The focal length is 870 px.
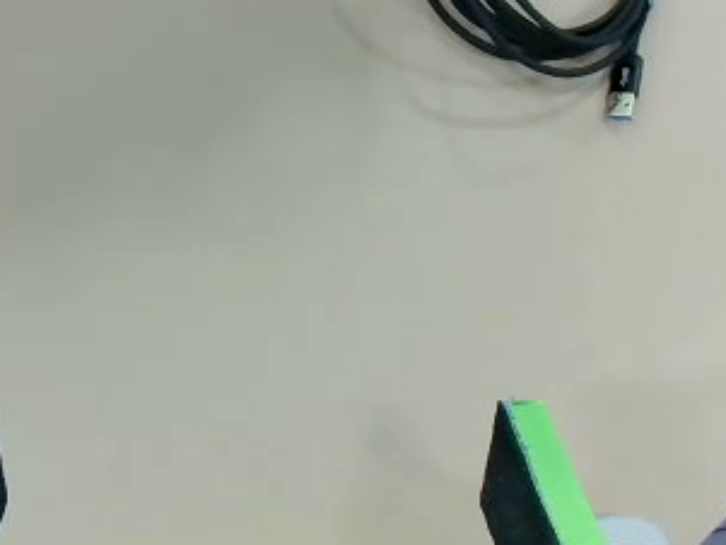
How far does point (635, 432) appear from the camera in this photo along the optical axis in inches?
15.32

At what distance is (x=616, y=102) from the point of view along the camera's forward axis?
0.404 metres

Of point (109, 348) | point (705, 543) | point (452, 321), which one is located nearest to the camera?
point (109, 348)

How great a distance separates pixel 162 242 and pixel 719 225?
0.882 ft

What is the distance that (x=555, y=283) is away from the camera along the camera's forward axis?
0.392 metres

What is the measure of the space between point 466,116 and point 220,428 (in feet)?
0.579

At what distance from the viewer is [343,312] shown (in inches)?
14.59

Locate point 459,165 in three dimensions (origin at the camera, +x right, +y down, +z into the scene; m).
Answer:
(0.044, -0.048, 0.391)

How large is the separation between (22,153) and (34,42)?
0.173 feet

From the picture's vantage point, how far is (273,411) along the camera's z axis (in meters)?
0.359

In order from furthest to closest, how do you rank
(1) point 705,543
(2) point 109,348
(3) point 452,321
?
(1) point 705,543 → (3) point 452,321 → (2) point 109,348

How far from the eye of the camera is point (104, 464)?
0.342 meters

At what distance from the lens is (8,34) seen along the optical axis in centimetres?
35.9

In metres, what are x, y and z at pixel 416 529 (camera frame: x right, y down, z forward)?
(0.025, 0.109, 0.363)

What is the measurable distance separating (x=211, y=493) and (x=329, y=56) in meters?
0.198

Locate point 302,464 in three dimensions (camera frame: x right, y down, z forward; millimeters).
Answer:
(-24, 80, 358)

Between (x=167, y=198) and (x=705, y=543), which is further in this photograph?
(x=705, y=543)

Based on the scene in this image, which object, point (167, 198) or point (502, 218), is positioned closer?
point (167, 198)

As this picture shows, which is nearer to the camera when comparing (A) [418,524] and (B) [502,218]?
(A) [418,524]

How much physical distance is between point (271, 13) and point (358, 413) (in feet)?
0.598

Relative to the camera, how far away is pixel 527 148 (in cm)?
39.9

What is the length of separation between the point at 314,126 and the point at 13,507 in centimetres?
20.8

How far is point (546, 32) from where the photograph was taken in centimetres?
38.9
